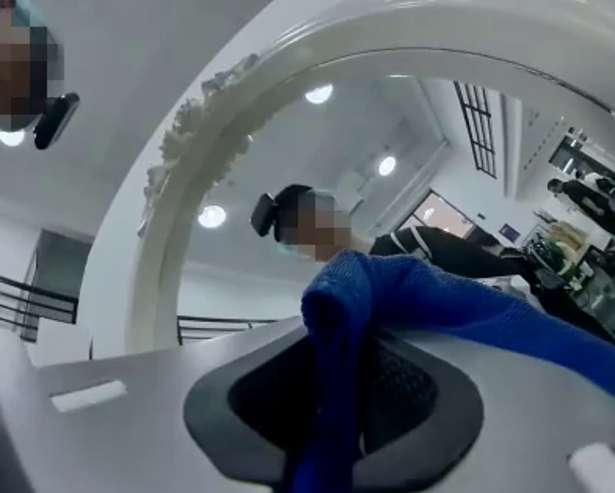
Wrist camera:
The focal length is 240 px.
(1) Tell me whether point x=361, y=38 is closer to the camera than point x=455, y=54. Answer in JSON.
Solution: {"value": false}
(2) need distance point x=229, y=76 to point x=361, y=38
(in mm) Answer in JSON.
Solution: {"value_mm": 179}
(3) From the viewpoint of this shot, is point x=229, y=76 under 400 mm away? Answer in JSON.
Solution: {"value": true}
(4) Give the depth of point x=165, y=211 relative to the camera. (in mm) Answer in JSON.
Solution: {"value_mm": 317}
(5) What's the z-distance of point x=168, y=142 from the camera in mm? Answer in JSON.
Solution: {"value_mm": 302}
